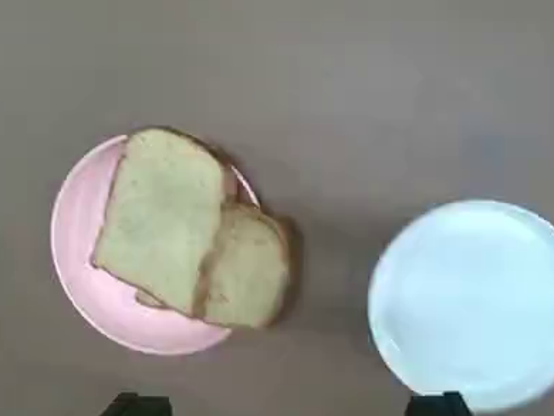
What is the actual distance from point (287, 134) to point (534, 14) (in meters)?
0.226

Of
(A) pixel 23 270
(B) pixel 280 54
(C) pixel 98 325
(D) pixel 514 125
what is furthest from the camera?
(A) pixel 23 270

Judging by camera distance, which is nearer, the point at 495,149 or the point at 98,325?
the point at 495,149

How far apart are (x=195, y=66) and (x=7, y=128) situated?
191 millimetres

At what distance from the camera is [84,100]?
52.0 centimetres

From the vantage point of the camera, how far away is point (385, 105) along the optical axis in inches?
18.37

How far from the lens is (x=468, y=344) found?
46.7 cm

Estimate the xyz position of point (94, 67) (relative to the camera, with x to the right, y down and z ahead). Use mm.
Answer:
(-163, -126, 515)

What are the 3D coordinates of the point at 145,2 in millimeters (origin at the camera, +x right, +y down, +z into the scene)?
(-114, -180, 499)

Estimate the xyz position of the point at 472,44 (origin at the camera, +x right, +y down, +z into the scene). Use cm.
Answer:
(16.2, -13.5, 44.7)

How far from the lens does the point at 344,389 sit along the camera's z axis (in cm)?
49.9

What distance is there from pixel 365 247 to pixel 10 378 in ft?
1.249

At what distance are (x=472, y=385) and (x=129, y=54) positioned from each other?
16.65 inches

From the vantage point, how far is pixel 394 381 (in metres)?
0.489

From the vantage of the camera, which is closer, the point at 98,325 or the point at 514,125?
the point at 514,125

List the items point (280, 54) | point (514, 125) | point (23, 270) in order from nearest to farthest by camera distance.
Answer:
point (514, 125) < point (280, 54) < point (23, 270)

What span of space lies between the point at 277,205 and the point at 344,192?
61mm

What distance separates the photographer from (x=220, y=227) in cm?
46.7

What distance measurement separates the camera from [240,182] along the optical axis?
18.88 inches

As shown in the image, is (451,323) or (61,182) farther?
(61,182)

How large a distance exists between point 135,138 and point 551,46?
0.351m

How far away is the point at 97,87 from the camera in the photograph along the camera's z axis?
1.694 ft

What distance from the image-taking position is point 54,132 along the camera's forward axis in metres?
0.529
